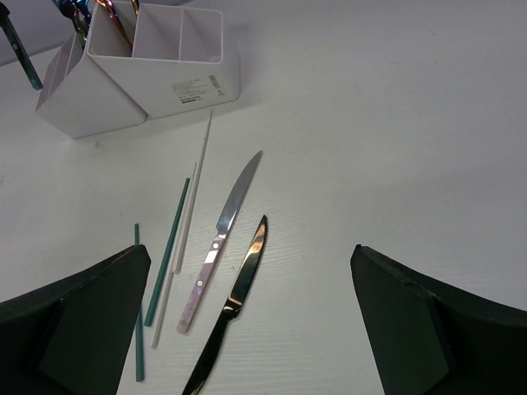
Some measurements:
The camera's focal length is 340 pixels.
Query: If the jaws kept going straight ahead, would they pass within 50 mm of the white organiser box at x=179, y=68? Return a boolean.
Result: False
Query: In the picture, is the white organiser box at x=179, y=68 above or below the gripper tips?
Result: Above
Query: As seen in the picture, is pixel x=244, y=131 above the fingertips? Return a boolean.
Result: True
